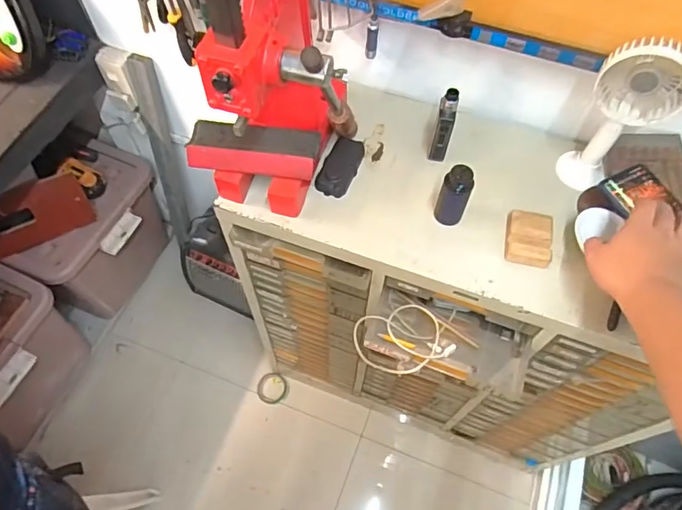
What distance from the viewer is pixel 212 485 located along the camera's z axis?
1331 millimetres

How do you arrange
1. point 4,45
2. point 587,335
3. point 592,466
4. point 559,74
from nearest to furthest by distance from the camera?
point 587,335, point 559,74, point 4,45, point 592,466

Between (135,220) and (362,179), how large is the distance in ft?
2.849

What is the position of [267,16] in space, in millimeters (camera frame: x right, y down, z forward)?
(-88, -285, 578)

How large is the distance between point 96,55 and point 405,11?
0.788 m

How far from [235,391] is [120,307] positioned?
0.490 metres

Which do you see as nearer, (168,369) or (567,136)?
(567,136)

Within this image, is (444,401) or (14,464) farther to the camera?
(444,401)

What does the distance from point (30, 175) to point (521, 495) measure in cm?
156.4

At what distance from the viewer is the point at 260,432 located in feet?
4.618

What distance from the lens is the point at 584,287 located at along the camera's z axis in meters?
0.664

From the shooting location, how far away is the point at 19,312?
1160 mm

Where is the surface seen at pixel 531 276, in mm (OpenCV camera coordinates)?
(268, 31, 681)

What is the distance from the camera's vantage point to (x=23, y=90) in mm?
1029

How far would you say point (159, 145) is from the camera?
125.1cm

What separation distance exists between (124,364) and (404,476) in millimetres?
918

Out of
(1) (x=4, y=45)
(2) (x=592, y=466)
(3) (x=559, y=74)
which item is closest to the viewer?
(3) (x=559, y=74)

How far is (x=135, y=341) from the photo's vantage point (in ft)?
5.241

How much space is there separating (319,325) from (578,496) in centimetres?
87.8

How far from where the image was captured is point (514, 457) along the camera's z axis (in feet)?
4.259

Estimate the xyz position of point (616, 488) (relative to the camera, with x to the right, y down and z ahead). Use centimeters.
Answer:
(75.6, 64.4, 133.1)

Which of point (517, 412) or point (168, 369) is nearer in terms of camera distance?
point (517, 412)

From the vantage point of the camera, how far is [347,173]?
2.502ft
